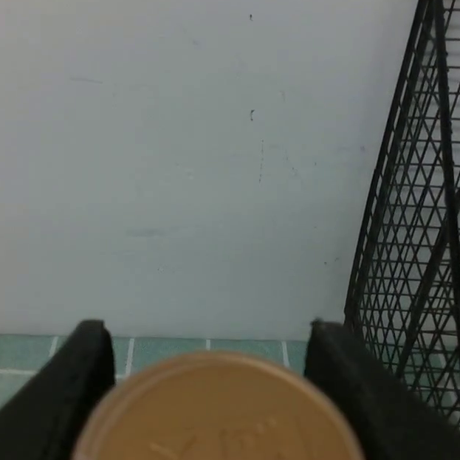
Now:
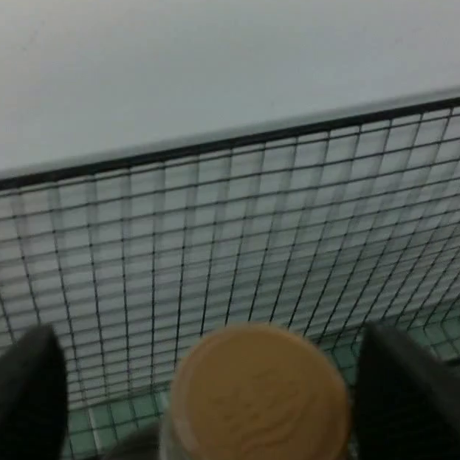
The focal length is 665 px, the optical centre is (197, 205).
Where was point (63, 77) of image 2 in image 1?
out of view
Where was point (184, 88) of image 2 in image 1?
out of view
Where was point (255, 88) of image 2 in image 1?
out of view
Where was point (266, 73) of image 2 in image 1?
out of view
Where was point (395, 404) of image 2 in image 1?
on the gripper
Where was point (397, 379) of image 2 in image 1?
on the gripper
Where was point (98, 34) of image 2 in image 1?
out of view
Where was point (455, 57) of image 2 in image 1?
out of view
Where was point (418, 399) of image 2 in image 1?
on the gripper
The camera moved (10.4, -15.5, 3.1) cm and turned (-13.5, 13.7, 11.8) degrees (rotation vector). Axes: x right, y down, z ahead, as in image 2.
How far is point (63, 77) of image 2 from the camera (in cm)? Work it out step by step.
In image 1: out of view, so can't triangulate
Estimated depth ~ 21.7 cm
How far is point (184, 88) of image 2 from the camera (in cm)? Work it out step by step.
In image 1: out of view, so can't triangulate
Estimated depth ~ 23.8 cm
